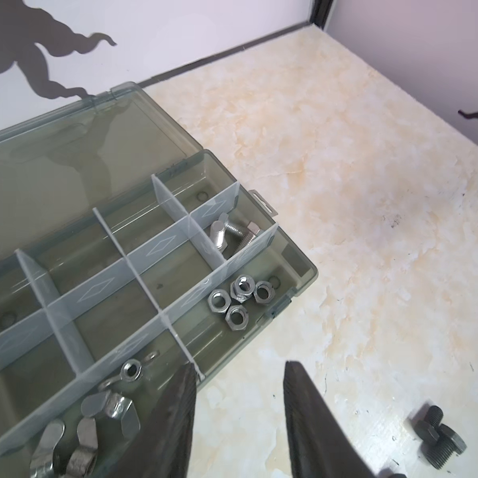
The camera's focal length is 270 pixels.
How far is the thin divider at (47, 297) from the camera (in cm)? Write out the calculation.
Physical size ≈ 11.9 cm
Opposite edges: (25, 253), (85, 370)
Size in the image = √((85 − 25)² + (370 − 253)²) = 131 px
Depth = focal length × physical size ÷ size in the image = 270 × 11.9 ÷ 131 = 24.5 cm
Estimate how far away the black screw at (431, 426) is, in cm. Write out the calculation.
Physical size ≈ 3.2 cm
Opposite edges: (421, 438), (443, 413)
Size in the image = √((443 − 421)² + (438 − 413)²) = 33 px
Depth = focal length × physical size ÷ size in the image = 270 × 3.2 ÷ 33 = 26.2 cm
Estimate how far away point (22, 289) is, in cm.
27.6
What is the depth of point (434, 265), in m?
0.35
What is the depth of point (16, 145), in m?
0.36
